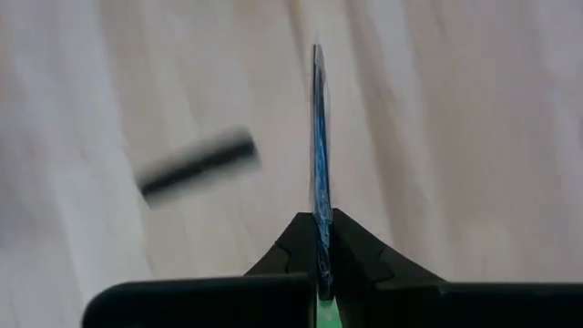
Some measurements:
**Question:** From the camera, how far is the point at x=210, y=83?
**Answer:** about 268 mm

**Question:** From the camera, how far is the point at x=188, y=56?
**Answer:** about 270 mm

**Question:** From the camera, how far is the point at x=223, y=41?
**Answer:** about 264 mm

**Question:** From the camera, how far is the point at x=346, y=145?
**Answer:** about 250 mm

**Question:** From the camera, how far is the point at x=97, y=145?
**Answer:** about 290 mm

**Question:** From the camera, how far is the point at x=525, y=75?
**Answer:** about 225 mm

